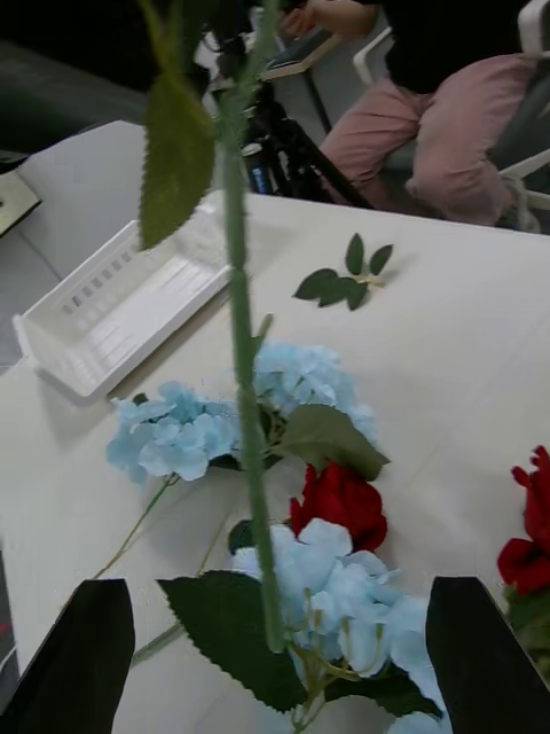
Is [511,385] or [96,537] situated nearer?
[511,385]

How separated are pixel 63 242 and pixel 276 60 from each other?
126.4 cm

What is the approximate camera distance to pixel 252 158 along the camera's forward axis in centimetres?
107.4

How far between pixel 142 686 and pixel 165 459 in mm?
196

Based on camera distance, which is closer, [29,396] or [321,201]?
[29,396]

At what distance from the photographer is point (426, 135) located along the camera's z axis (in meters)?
1.220

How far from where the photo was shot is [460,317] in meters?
0.480

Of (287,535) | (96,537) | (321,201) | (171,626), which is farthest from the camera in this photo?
(321,201)

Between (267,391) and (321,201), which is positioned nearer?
(267,391)

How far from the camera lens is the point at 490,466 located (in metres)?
0.367

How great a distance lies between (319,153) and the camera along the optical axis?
1.075 meters

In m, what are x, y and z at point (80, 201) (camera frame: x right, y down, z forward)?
(-0.906, -0.805, 2.153)

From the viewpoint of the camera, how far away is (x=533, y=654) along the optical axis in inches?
9.64

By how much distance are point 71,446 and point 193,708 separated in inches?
17.00

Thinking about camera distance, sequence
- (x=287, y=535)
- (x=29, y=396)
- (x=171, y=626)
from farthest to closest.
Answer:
(x=29, y=396)
(x=171, y=626)
(x=287, y=535)

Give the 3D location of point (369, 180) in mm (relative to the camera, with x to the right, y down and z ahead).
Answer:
(324, -608, 1451)

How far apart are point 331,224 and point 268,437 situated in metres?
0.427

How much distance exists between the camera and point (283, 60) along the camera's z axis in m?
1.717

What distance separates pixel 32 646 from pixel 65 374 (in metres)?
0.378

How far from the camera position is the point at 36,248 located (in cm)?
212.1

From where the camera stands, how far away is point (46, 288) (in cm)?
221.4

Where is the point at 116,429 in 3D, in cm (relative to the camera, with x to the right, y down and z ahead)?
(-22.3, 8.9, 65.6)

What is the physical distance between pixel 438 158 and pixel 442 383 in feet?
3.297
